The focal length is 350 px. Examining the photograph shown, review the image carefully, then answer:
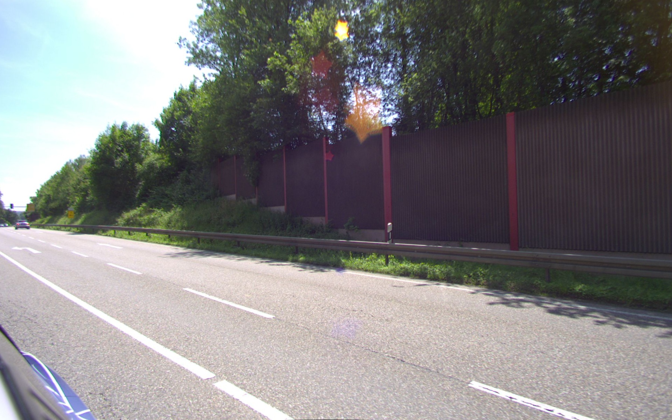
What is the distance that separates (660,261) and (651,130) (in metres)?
3.09

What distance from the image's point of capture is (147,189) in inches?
1469

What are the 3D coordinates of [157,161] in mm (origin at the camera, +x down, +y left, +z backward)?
(-4900, 18361, -37030)

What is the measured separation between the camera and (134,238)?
77.2ft

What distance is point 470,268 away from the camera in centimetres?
812

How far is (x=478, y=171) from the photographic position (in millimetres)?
9894

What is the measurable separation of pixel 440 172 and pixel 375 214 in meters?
2.89

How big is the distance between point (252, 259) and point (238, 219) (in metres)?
8.23

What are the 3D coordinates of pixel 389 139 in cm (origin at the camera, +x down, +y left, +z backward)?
(-232, -204, -1207)

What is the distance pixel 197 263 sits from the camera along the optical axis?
36.0 ft

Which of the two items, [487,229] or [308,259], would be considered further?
[308,259]

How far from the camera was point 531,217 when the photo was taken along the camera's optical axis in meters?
9.00

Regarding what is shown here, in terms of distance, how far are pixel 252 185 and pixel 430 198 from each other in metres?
13.3

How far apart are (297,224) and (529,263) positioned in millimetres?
10786

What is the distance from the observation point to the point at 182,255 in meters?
13.4

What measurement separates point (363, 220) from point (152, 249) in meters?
10.1

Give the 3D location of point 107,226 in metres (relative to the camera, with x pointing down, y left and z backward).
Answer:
(1.77, 22.85, -35.71)

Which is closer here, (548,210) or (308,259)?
(548,210)

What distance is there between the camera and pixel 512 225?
9.32 metres

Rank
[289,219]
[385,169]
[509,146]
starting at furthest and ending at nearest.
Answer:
[289,219] → [385,169] → [509,146]

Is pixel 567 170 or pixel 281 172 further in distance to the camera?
pixel 281 172

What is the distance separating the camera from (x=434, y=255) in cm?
877

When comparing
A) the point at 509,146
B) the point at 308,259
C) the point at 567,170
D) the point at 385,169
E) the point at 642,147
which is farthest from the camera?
the point at 385,169
